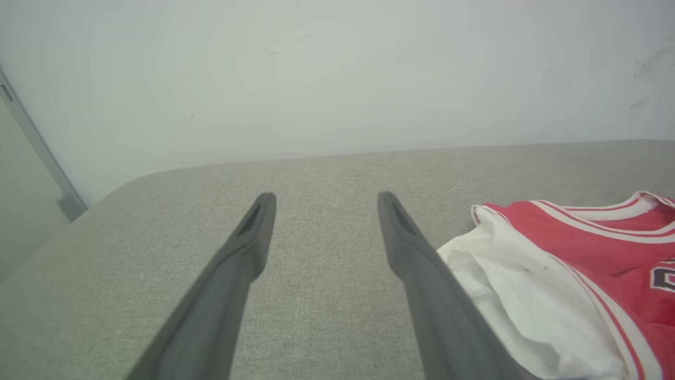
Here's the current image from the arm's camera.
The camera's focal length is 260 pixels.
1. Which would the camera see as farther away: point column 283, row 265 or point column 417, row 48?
Point column 417, row 48
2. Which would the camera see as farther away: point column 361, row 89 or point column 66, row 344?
Point column 361, row 89
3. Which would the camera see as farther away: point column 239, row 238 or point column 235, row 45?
Point column 235, row 45
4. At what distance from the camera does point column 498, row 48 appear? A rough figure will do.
Approximately 53 cm
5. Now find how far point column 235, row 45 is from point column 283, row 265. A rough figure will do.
Approximately 48 cm
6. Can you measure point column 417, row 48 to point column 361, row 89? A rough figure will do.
Approximately 14 cm
